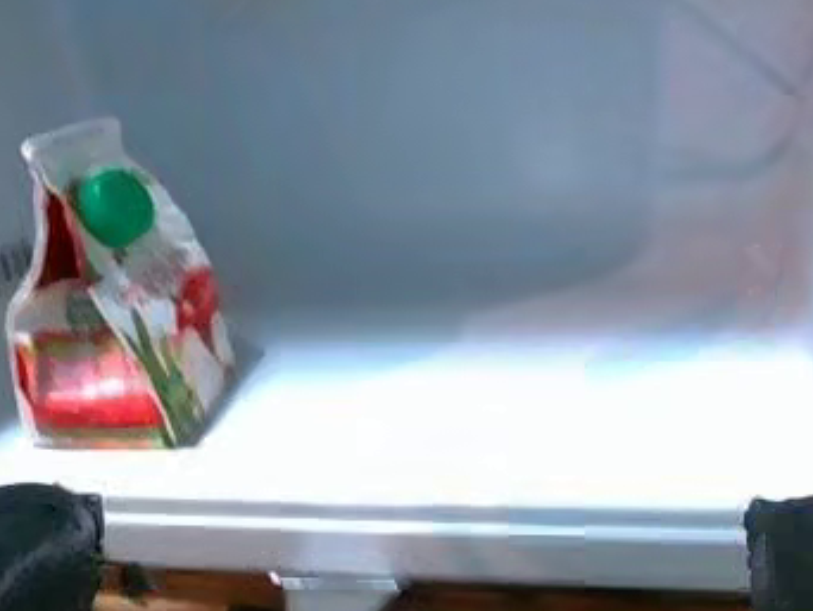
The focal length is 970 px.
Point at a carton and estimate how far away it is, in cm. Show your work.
Position in the image: (108, 298)
Endpoints: (120, 129), (120, 448)
Size in pixels = 448 - 129 = 319 px
Actual size: about 12.6 cm
Depth = focal length * actual size / size in pixels = 970 * 12.6 / 319 = 38.3 cm
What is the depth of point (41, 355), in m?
0.363
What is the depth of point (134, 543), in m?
0.354
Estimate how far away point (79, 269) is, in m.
0.355
